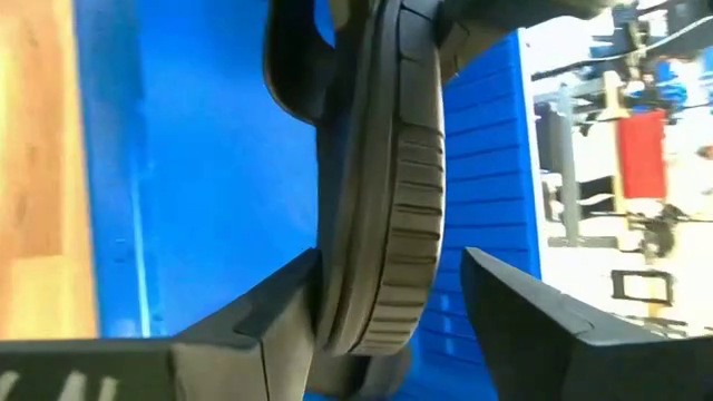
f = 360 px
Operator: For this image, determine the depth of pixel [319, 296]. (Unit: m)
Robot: That's 0.094 m.
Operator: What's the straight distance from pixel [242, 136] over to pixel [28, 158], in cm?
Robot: The distance is about 18.1 cm.
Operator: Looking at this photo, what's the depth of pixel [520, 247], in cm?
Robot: Approximately 44.6 cm.
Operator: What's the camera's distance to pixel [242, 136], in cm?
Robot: It's 40.2 cm away.
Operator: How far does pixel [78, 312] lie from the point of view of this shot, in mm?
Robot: Roughly 299 mm from the viewpoint.
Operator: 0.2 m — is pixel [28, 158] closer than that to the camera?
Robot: No.
